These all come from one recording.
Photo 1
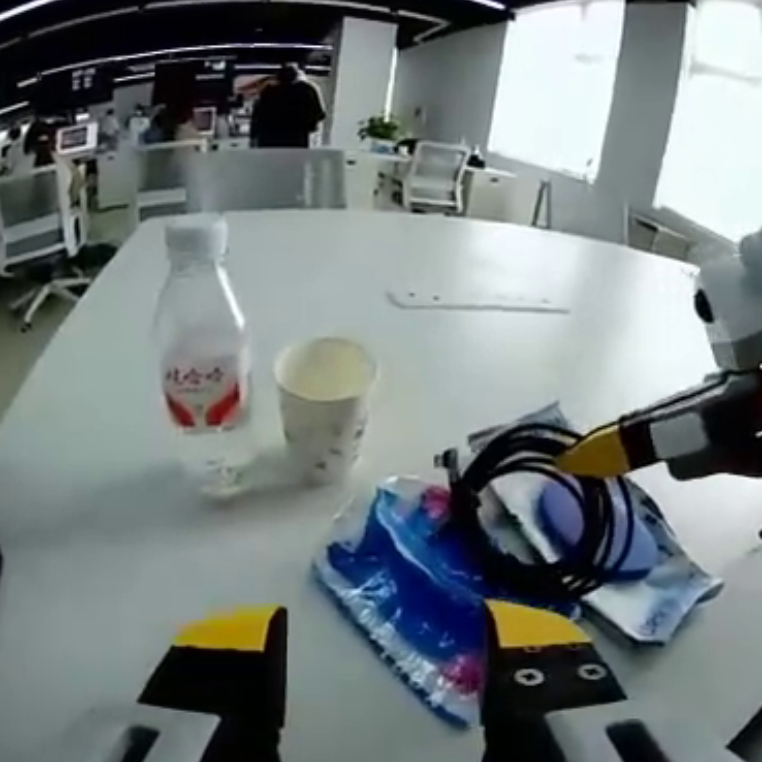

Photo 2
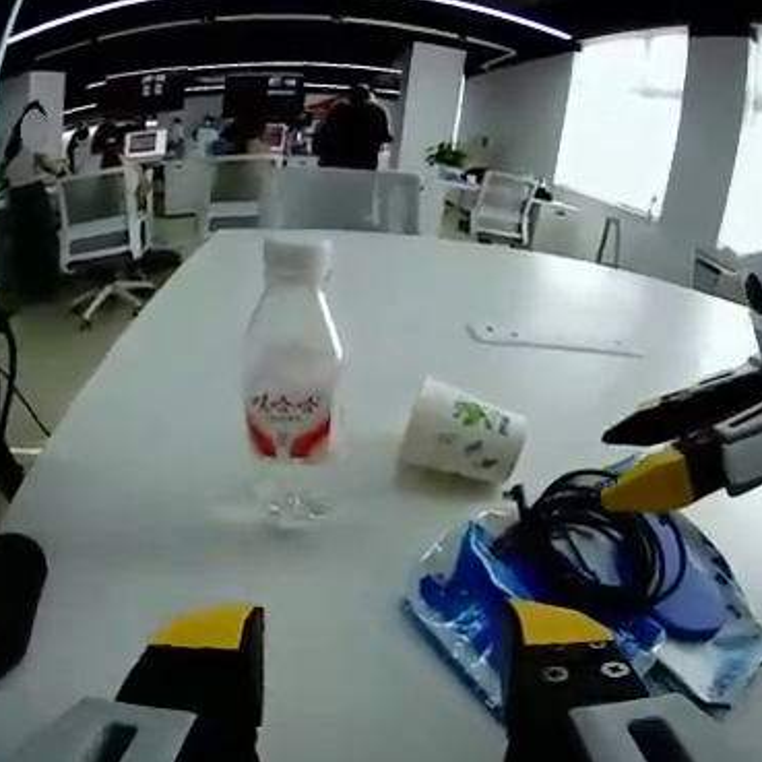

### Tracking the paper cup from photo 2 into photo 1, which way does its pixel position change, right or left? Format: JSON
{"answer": "left"}

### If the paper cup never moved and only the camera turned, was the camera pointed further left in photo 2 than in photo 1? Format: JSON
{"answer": "yes"}

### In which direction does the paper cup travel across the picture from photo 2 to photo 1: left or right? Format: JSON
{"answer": "left"}

